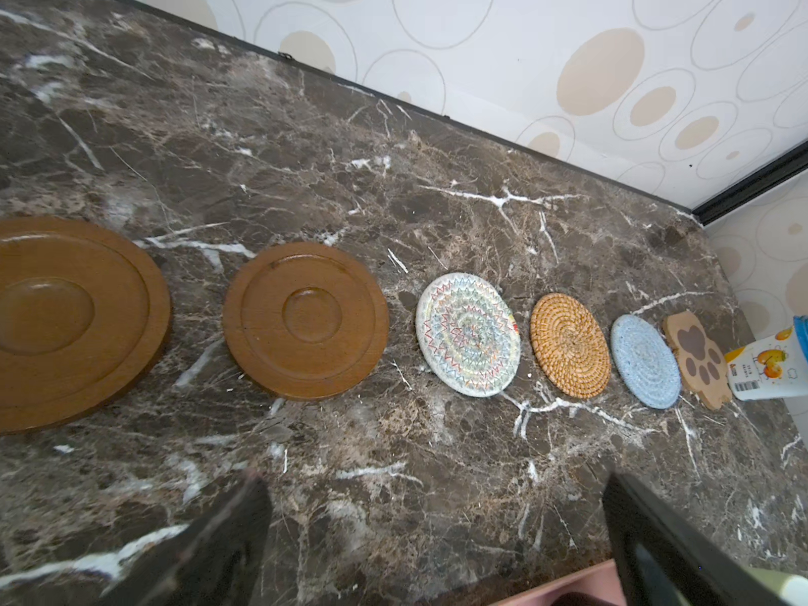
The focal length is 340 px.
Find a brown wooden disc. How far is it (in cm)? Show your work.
Pixel: (62, 293)
Edges: (63, 219), (63, 420)
Size in pixels = 420 − 219 = 201 px
True size ≈ 10.6 cm
Depth = focal length × true size / size in pixels = 340 × 10.6 / 201 = 17.9 cm
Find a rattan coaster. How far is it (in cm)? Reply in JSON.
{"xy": [570, 348], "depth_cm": 35.2}
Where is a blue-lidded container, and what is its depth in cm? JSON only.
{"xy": [806, 360], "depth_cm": 39.4}
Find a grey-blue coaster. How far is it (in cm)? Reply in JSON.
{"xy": [645, 360], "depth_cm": 39.6}
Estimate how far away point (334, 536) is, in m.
0.205
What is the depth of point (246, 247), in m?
0.247
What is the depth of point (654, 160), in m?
0.572
